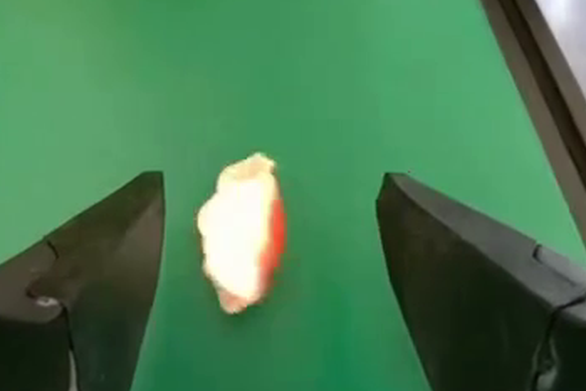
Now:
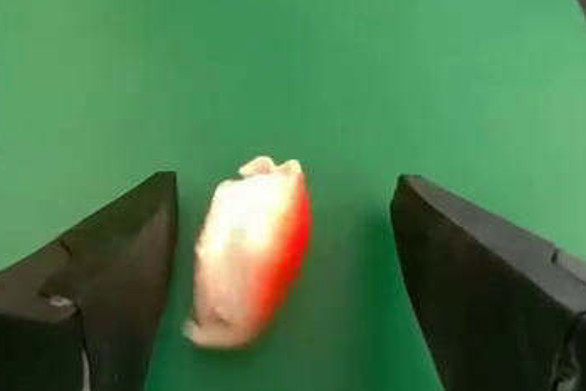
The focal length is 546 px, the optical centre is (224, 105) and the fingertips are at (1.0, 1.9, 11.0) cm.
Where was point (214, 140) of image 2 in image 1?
[197, 144]
